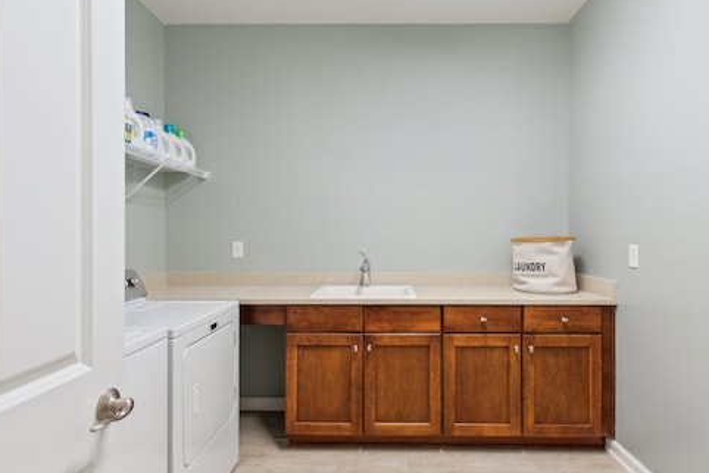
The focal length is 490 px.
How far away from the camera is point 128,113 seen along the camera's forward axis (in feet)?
7.61

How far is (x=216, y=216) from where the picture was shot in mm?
3220

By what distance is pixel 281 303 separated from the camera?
8.54 ft

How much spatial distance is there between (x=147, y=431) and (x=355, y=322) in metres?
1.22

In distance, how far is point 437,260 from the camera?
312cm

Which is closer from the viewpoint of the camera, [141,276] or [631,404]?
[631,404]

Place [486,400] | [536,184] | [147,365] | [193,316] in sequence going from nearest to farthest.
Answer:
[147,365]
[193,316]
[486,400]
[536,184]

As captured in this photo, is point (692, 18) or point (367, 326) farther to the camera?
point (367, 326)

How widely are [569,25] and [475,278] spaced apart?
5.62ft

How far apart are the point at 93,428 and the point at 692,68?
224 centimetres

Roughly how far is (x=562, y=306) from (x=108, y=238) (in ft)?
7.43

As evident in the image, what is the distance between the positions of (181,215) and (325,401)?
1.55 m

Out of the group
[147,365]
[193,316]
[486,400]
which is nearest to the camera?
[147,365]

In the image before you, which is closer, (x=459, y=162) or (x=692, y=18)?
(x=692, y=18)

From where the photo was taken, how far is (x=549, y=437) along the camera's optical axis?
2471 mm

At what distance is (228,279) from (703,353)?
2.59 meters

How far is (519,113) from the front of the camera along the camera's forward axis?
3.09m

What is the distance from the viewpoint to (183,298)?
2.69 m

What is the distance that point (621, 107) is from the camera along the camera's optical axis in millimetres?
2390

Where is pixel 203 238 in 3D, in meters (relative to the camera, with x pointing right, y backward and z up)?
(-0.98, -3.22, -0.02)

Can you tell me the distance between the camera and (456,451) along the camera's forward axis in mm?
2536

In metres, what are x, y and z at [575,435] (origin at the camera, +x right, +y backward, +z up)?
(1.17, -2.46, -1.05)

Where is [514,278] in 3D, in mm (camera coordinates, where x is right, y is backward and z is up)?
(988, -2937, -260)
